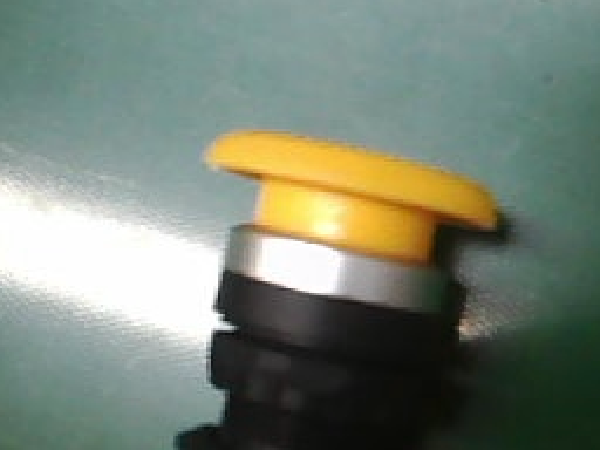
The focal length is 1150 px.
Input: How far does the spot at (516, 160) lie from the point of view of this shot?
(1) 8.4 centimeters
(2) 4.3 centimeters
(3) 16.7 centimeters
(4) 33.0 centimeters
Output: 3
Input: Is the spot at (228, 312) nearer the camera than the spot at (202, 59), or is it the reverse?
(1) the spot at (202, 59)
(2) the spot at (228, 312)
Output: 2
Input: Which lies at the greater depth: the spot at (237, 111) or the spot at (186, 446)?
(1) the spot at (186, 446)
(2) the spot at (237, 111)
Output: 2
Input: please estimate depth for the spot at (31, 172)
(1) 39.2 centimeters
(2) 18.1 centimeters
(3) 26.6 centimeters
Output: 2
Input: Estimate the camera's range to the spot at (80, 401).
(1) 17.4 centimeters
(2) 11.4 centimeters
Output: 1
